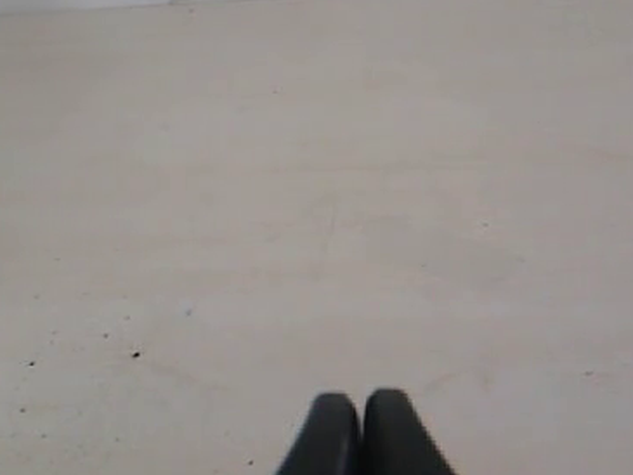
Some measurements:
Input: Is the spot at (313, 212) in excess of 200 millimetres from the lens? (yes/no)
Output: Yes
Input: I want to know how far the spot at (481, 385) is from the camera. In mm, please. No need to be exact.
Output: 339 millimetres
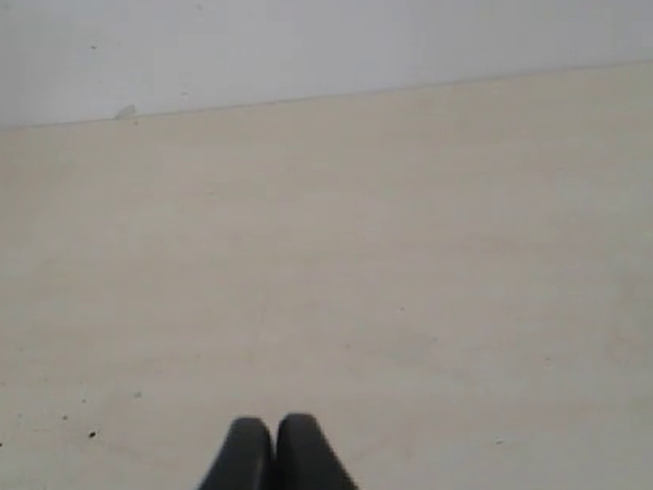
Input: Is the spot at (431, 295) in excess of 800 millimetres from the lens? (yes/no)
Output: No
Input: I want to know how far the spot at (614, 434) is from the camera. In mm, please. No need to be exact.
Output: 342 millimetres
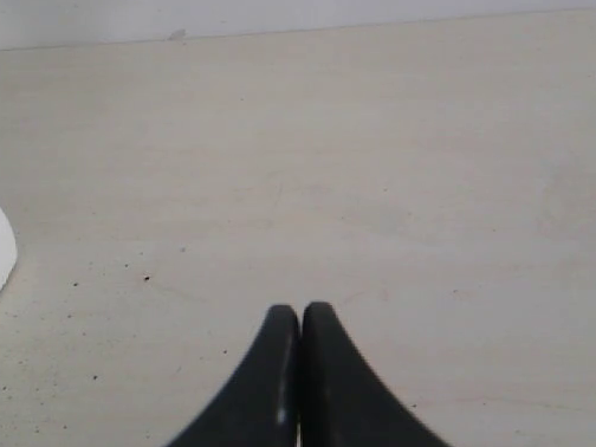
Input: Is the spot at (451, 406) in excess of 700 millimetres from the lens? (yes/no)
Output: No
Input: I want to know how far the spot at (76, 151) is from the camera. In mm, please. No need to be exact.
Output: 508 millimetres
